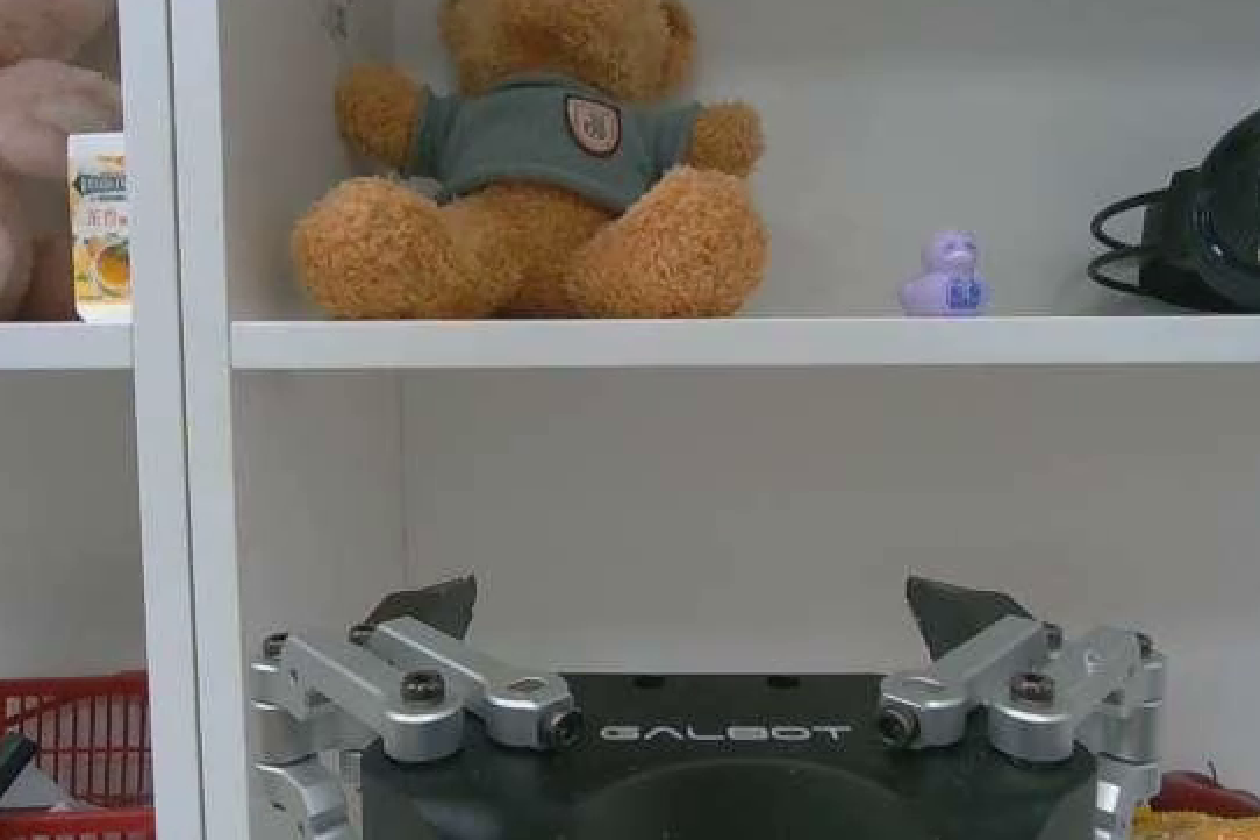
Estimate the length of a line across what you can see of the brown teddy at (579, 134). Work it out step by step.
Actual span ≈ 22.1 cm
Edges: (345, 134), (761, 134)
Span in pixels = 761 - 345 = 416 px
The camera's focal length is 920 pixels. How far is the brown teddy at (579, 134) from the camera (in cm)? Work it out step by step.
Depth = focal length · actual span / span in pixels = 920 · 22.1 / 416 = 48.9 cm
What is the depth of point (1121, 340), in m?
0.354
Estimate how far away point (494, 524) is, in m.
0.602
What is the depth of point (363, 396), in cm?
52.1
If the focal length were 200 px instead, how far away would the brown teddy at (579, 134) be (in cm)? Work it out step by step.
Depth = focal length · actual span / span in pixels = 200 · 22.1 / 416 = 10.6 cm
